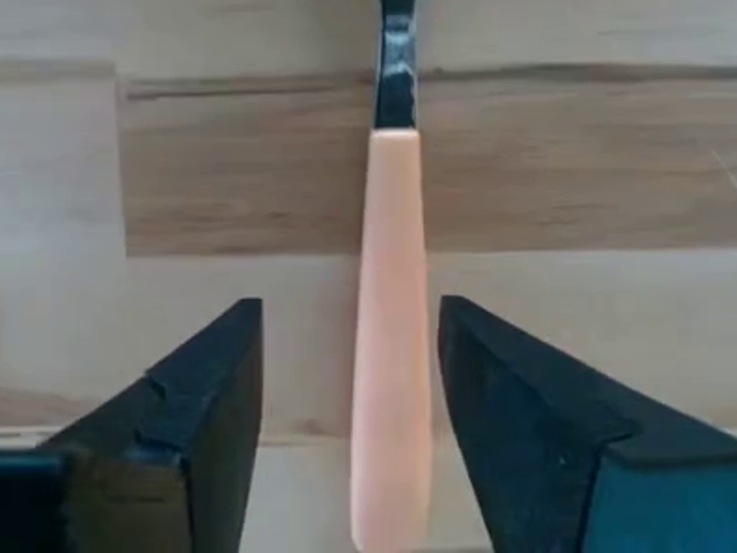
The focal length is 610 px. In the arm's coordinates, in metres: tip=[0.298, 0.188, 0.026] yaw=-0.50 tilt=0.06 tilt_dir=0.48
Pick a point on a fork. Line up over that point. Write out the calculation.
Fork: at (396, 329)
Going straight down, the gripper lands at: (334, 242)
Gap right in the image: about 0.013 m
Gap up in the image: about -0.016 m
Image right, in the arm's axes = (cos(yaw), sin(yaw)) = (cos(-0.50), sin(-0.50)) = (0.878, -0.479)
Image up, in the arm's axes = (-sin(yaw), cos(yaw)) = (0.479, 0.878)
Move = gap right * image right + gap up * image up = 0.013 * (0.878, -0.479) + (-0.016) * (0.479, 0.878) = (0.004, -0.020) m
Goal = tip + move = (0.298, 0.188) + (0.004, -0.020) = (0.302, 0.168) m
Distance to move = sqrt(0.004^2 + (-0.020)^2) = 0.02040 m
Lined up already (within 0.02 m)? 0.02040 >= 0.02, so no
